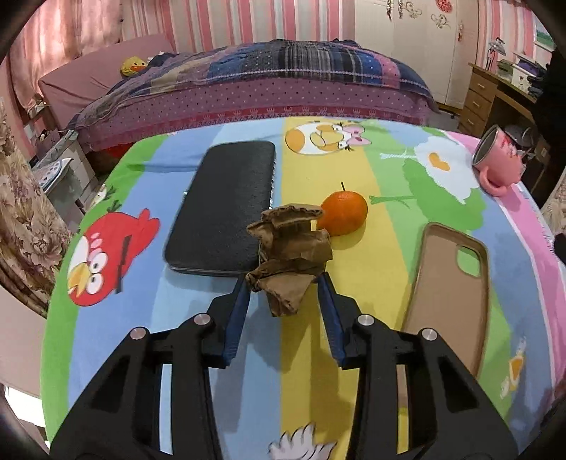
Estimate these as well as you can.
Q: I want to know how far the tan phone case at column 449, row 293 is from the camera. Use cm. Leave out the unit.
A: 12.3
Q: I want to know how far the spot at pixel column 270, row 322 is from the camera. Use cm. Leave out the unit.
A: 12.8
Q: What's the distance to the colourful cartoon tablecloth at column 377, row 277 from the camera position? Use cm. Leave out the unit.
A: 14.3
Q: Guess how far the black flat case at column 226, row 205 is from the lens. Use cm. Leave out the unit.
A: 17.4
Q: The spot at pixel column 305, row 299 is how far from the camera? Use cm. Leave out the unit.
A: 13.7
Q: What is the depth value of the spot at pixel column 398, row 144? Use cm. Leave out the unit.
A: 24.4
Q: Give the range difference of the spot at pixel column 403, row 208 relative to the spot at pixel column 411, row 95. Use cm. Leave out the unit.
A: -53.1
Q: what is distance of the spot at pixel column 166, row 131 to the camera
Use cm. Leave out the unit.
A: 93.1
